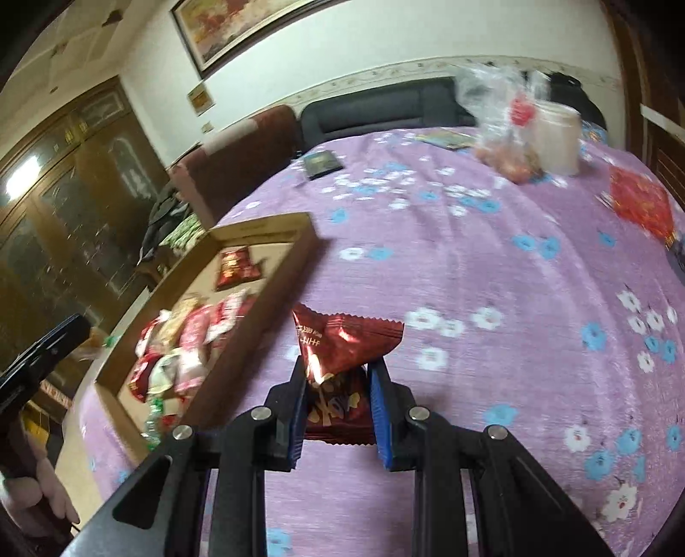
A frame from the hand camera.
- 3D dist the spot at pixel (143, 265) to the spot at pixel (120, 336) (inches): 71
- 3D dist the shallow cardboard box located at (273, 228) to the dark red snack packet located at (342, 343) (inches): 10
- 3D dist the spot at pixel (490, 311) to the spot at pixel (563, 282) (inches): 3
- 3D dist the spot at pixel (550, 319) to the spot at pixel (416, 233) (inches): 6
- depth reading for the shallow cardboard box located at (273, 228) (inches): 13
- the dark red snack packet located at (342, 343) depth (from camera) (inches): 4
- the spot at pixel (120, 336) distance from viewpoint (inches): 10
